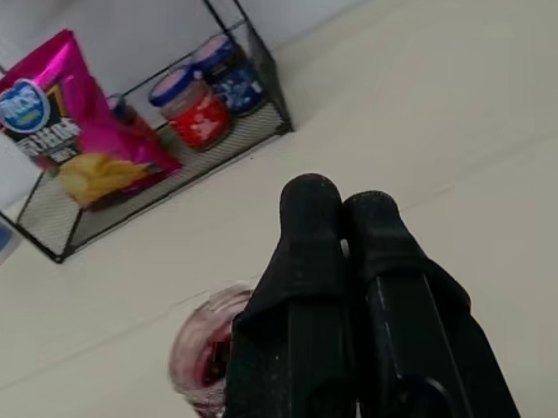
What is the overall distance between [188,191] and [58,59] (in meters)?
0.174

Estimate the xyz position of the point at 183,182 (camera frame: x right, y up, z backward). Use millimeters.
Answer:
(-98, 26, -516)

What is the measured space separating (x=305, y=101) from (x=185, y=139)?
0.443 ft

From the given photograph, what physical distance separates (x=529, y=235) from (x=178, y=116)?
0.363 metres

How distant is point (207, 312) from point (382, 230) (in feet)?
0.553

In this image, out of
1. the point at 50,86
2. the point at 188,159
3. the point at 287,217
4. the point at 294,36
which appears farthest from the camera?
the point at 294,36

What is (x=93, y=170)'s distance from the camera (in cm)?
51.4

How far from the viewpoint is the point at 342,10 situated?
63.9 centimetres

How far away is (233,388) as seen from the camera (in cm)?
6.4

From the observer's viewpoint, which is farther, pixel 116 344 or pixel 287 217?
pixel 116 344

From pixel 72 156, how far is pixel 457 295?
0.490 meters

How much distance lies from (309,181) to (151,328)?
318mm

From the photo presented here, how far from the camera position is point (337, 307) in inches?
2.56

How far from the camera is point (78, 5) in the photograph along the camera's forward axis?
61.3cm

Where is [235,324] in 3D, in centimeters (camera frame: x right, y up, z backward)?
(-0.6, -1.6, -7.1)

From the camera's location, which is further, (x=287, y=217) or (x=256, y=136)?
(x=256, y=136)

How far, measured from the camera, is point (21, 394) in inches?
16.37

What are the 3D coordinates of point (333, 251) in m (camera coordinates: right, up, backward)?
(0.008, -0.007, -0.077)

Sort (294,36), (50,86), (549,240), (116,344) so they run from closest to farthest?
(549,240), (116,344), (50,86), (294,36)

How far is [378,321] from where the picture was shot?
0.210ft

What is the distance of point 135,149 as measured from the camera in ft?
1.699

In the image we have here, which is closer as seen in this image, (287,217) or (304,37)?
(287,217)

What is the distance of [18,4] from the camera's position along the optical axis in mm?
606
